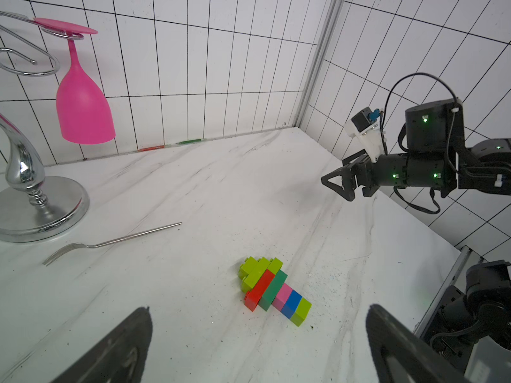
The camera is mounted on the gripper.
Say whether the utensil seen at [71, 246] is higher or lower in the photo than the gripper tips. In the photo, the utensil seen at [71, 246] appears higher than the gripper tips.
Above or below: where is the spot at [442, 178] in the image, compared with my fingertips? The spot at [442, 178] appears above the fingertips in the image.
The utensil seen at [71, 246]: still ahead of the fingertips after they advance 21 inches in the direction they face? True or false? False.
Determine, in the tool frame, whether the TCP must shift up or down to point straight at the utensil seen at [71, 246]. For pointing at the utensil seen at [71, 246], the required vertical shift in the gripper frame is down.
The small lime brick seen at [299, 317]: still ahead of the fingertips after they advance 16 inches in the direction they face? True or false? False.
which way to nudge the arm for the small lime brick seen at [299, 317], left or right Should be right.
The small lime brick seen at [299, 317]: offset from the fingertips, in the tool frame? The gripper should go 3.0 inches to the right, 9.8 inches down and 6.7 inches forward.
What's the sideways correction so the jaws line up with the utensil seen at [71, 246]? Around 12.5 inches to the left.
